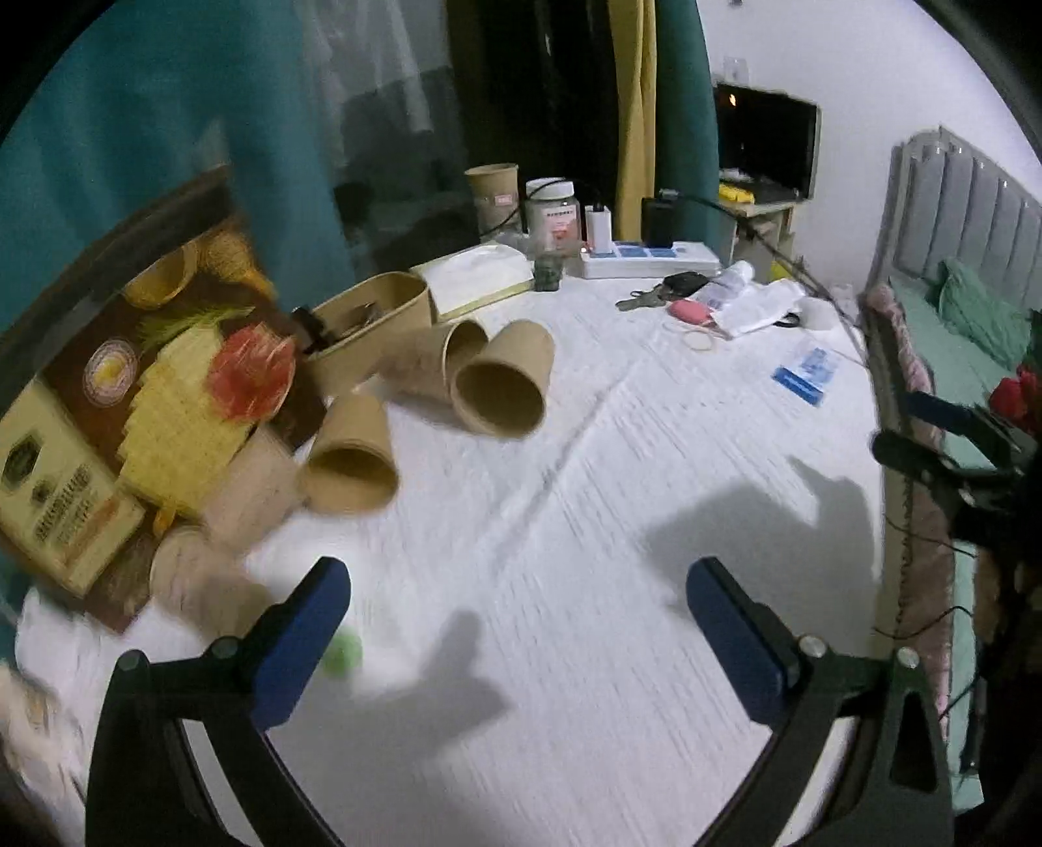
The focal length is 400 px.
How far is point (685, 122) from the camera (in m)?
0.656
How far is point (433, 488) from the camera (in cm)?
29.9
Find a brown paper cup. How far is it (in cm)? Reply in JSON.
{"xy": [501, 389], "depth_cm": 33.4}
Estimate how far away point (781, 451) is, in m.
0.279
